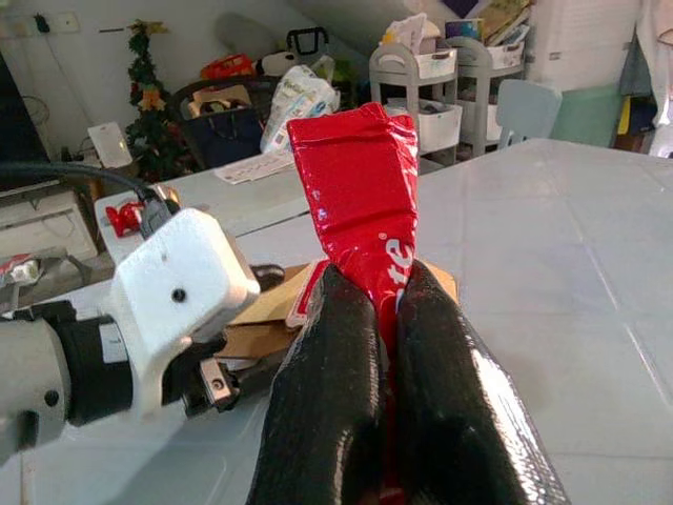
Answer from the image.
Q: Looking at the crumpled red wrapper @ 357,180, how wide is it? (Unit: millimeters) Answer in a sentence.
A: From the image, the width of the crumpled red wrapper @ 357,180 is estimated at 21 millimeters.
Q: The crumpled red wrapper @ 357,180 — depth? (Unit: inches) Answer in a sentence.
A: Seen from the camera, the crumpled red wrapper @ 357,180 lies at a depth of 3.6 inches.
